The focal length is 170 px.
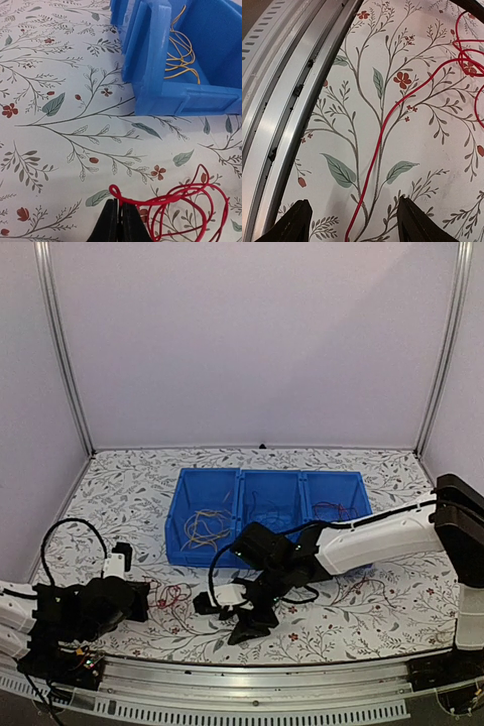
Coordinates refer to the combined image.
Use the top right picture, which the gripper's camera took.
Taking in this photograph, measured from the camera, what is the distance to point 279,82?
14.8cm

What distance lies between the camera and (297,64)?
15.2 centimetres

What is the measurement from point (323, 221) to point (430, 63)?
0.168m

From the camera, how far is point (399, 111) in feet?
0.455

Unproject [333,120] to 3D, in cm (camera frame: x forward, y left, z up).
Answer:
(13.8, 2.4, 0.1)

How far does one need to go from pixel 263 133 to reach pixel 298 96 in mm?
47

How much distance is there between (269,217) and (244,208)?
1.06 inches

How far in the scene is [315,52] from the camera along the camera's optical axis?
15.6 centimetres

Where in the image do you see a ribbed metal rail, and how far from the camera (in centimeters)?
(254, 126), 13.7 centimeters

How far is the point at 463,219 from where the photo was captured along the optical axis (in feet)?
0.370

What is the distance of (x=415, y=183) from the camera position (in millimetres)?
123

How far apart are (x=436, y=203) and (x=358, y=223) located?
0.063 m

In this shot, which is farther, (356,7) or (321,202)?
(356,7)

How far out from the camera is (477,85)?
14.5 cm

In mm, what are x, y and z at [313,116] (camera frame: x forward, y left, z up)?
(139, 41, 4)

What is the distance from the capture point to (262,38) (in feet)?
0.540

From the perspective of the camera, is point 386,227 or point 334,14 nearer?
point 386,227

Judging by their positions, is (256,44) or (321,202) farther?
(256,44)
